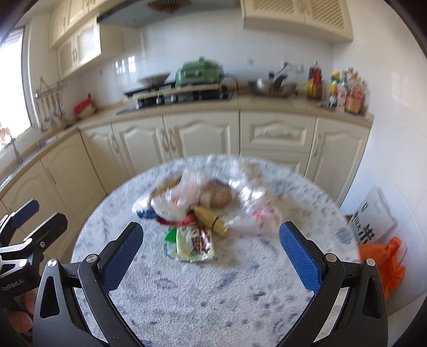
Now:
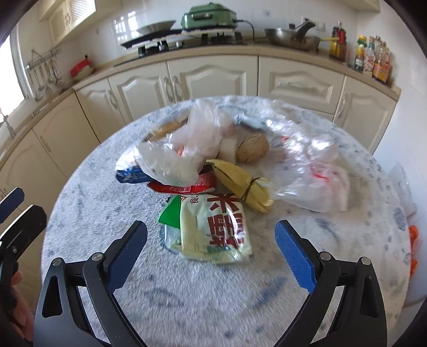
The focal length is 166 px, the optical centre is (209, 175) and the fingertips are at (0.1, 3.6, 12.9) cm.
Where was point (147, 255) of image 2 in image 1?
[157, 260]
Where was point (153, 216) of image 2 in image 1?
[160, 238]
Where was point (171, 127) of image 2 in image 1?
[169, 183]
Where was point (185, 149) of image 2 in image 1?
[179, 200]
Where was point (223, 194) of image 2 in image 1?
[200, 225]
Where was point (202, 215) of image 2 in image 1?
[188, 236]
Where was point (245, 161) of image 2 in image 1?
[216, 206]
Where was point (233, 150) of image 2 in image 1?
[208, 200]
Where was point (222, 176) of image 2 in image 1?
[199, 216]
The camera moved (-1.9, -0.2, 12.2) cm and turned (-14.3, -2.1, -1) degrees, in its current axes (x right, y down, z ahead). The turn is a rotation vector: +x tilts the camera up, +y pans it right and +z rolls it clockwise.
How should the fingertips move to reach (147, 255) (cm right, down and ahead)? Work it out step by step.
Same point in image 1: (157, 260)
Lens distortion: too large to triangulate
Depth by eye ~ 13.5 cm
Right of the camera ~ -5.9 cm
Down from the camera ~ 7.5 cm
From the fingertips = (right, down, depth) - fingertips = (-5.9, 7.5, 13.5) - (0.1, 3.6, 12.9) = (-6.0, 3.9, 0.6) cm
If I closed now, would that point be between the fingertips? no
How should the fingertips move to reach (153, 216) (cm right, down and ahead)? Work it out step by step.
Same point in image 1: (160, 238)
Lens distortion: too large to triangulate
Depth by eye ~ 16.3 cm
Right of the camera ~ -5.9 cm
Down from the camera ~ 4.3 cm
From the fingertips = (right, down, depth) - fingertips = (-5.9, 4.3, 16.3) - (0.1, 3.6, 12.9) = (-6.0, 0.7, 3.4) cm
If I closed now, would that point be between the fingertips? no
